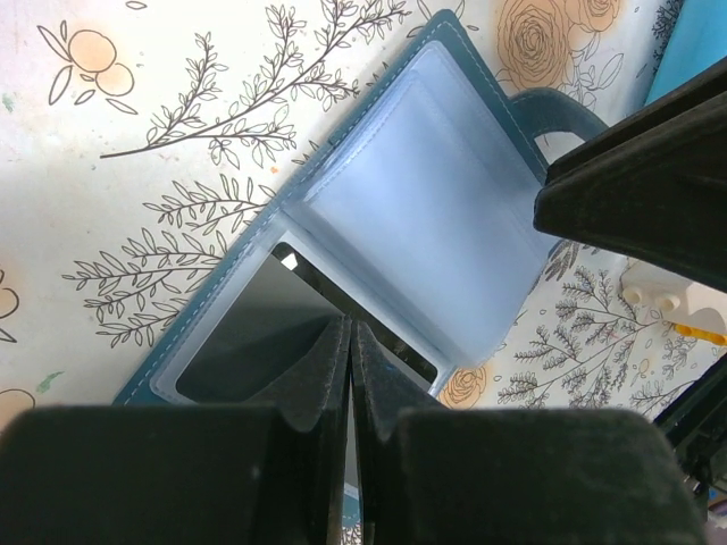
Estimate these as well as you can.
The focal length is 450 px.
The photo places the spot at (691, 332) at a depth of 250 millimeters.
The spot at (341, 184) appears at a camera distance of 135 millimeters.
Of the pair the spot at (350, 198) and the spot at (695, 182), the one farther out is the spot at (350, 198).
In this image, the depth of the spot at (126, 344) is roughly 126 millimeters.
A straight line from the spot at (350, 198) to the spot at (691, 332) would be 230 millimeters long.
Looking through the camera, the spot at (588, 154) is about 128 millimeters away.
